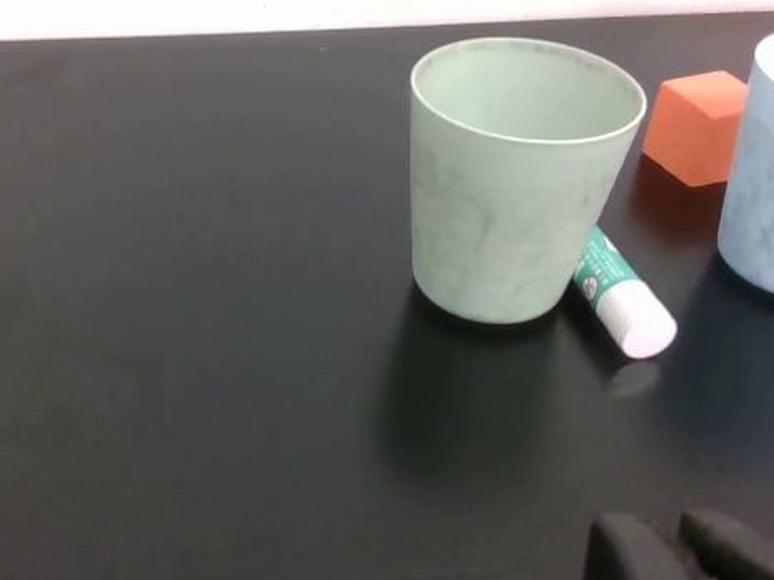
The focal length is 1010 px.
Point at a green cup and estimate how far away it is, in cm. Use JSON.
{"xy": [524, 123], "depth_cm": 38.7}
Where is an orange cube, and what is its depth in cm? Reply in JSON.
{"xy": [690, 140], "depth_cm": 46.8}
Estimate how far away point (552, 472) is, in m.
0.325
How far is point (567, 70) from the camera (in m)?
0.372
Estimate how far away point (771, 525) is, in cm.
30.9
